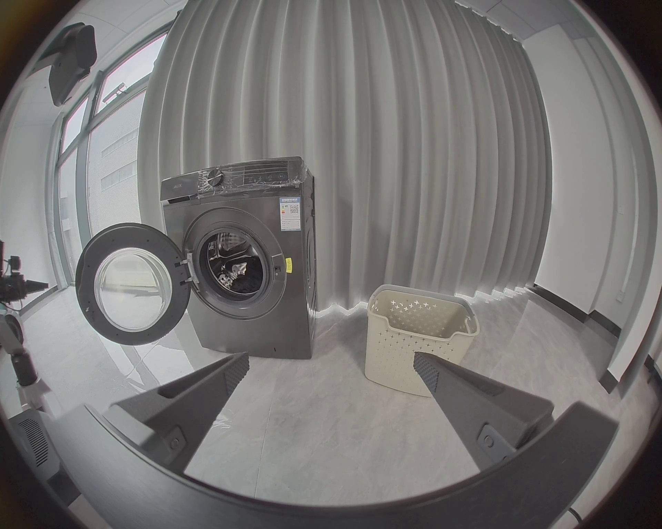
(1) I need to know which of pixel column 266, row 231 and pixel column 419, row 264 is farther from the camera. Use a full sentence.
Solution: Between pixel column 266, row 231 and pixel column 419, row 264, the one lying at greater depth is pixel column 419, row 264.
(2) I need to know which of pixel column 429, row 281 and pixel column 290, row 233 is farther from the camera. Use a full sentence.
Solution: Between pixel column 429, row 281 and pixel column 290, row 233, the one lying at greater depth is pixel column 429, row 281.
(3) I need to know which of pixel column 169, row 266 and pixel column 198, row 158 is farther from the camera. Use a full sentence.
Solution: Between pixel column 169, row 266 and pixel column 198, row 158, the one lying at greater depth is pixel column 198, row 158.
